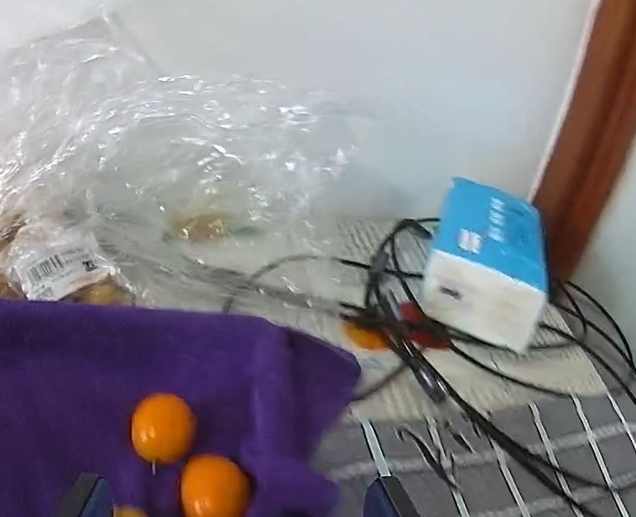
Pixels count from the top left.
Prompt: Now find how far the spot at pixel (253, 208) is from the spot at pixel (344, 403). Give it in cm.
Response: 14.9 cm

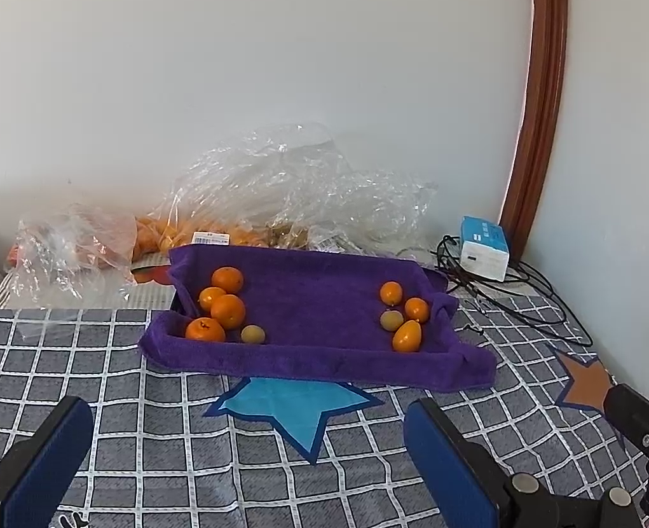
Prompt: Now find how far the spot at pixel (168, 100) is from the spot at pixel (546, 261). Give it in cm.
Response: 77.4 cm

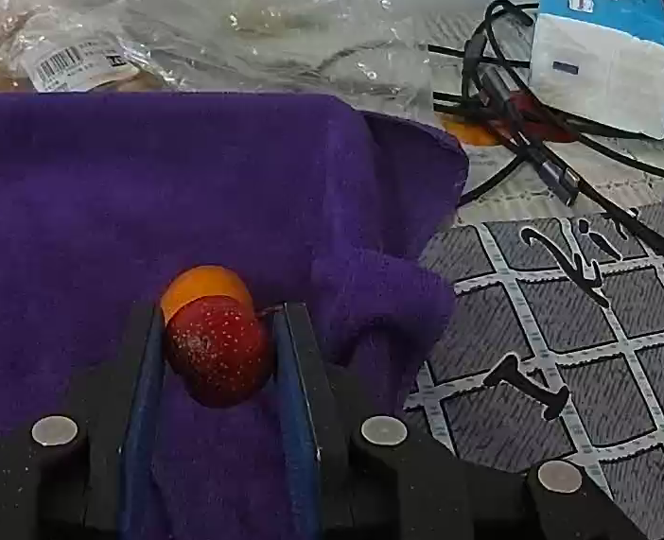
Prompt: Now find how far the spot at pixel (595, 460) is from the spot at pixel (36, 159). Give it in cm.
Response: 25.1 cm

